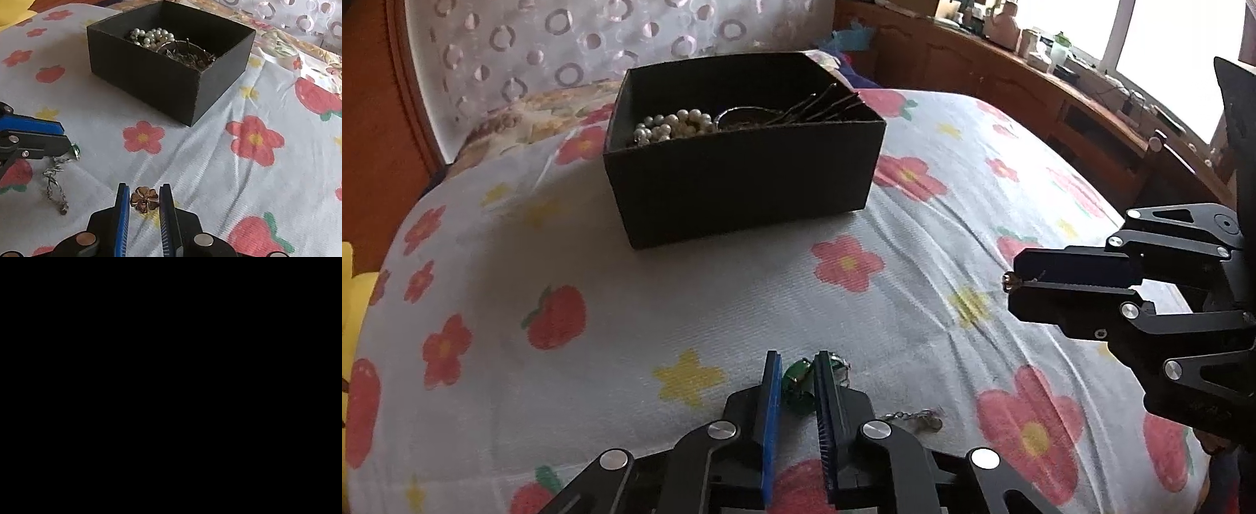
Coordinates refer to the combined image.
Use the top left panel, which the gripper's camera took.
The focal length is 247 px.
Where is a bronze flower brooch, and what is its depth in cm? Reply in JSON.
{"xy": [145, 199], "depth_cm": 12.4}
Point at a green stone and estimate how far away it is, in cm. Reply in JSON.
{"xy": [76, 148], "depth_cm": 18.7}
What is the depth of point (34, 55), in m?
0.29
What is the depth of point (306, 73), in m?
0.78
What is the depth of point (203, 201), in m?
0.16
